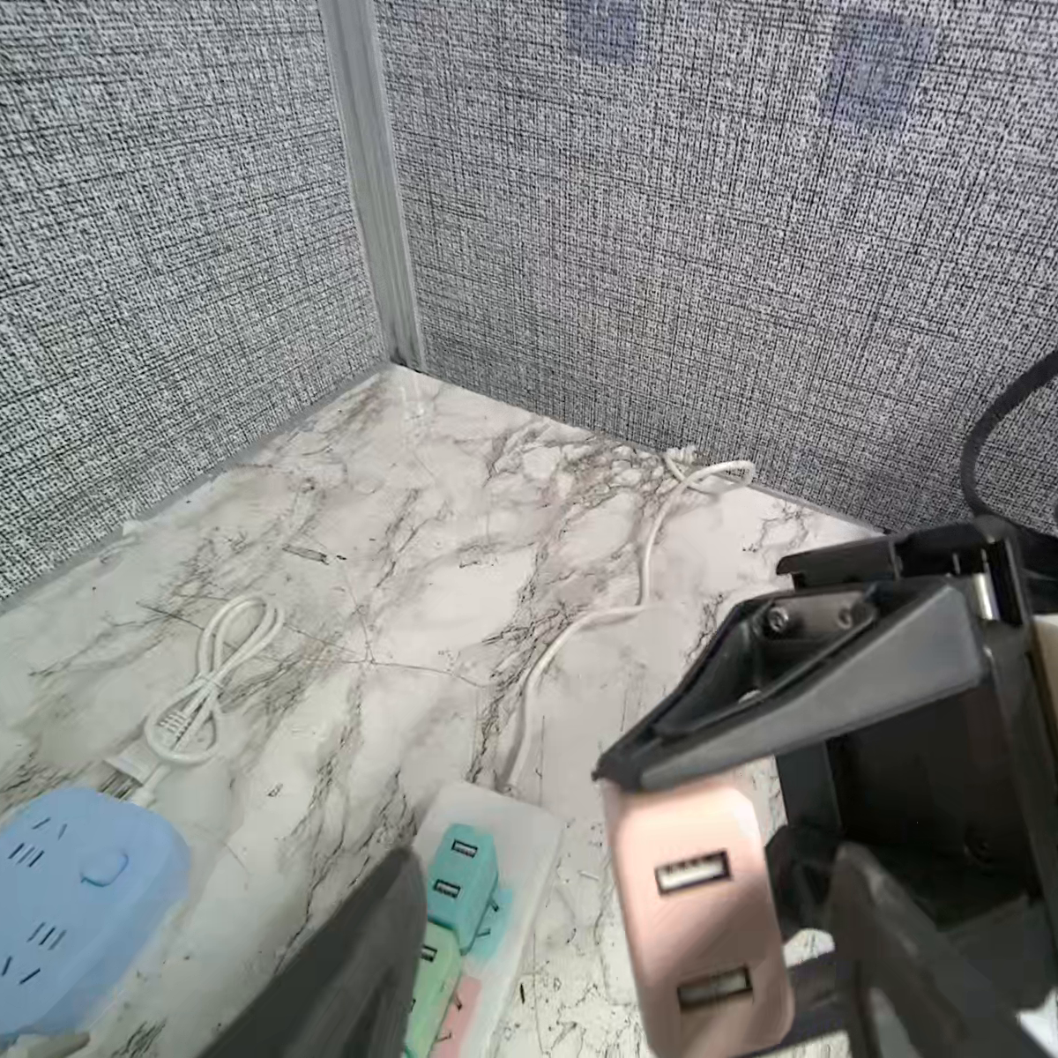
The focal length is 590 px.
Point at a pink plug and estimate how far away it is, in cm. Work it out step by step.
Position in the image: (696, 917)
Edge pixels: (625, 930), (773, 901)
Size in pixels = √((773 − 625)² + (930 − 901)²) = 151 px
Physical size ≈ 2.5 cm
Depth = focal length × physical size / size in pixels = 590 × 2.5 / 151 = 9.8 cm
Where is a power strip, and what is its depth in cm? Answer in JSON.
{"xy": [529, 829], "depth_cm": 33.8}
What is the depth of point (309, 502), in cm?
54.3
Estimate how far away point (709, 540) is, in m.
0.564
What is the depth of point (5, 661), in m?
0.407
